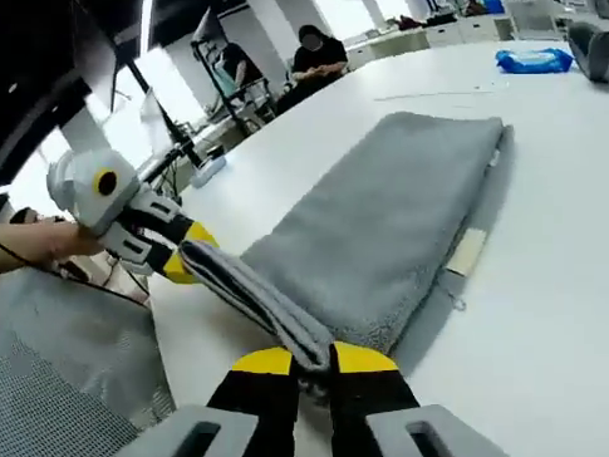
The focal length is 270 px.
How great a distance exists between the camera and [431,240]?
0.156m

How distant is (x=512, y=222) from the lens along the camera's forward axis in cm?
14.7

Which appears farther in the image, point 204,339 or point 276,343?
point 204,339

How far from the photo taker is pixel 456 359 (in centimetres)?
11.1

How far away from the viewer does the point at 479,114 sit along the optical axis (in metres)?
0.272

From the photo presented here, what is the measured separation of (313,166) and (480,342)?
1.066ft

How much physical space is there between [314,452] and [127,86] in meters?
5.039

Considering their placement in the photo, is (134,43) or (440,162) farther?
(134,43)

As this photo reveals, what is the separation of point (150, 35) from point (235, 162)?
4392 mm

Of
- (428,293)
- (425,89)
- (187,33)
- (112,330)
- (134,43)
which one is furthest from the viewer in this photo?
(187,33)

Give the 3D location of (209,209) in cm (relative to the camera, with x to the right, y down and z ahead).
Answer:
(-18.3, -3.7, 48.7)

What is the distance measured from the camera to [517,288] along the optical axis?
116mm

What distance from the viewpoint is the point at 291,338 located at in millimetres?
125

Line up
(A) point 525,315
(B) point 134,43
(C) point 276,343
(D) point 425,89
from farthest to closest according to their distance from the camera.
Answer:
(B) point 134,43 → (D) point 425,89 → (C) point 276,343 → (A) point 525,315

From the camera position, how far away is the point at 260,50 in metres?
4.049

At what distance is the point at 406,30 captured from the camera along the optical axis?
250.6 centimetres

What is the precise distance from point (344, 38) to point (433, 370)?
5900 millimetres

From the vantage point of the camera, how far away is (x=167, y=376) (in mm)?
205

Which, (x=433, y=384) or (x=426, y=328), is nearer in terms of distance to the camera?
(x=433, y=384)

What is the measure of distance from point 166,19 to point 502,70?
4.698m

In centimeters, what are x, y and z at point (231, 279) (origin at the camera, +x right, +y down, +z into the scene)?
(-4.6, 3.2, 16.1)

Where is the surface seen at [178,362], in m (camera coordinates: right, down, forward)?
(-0.122, 0.130, 0.213)

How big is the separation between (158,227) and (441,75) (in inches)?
23.96
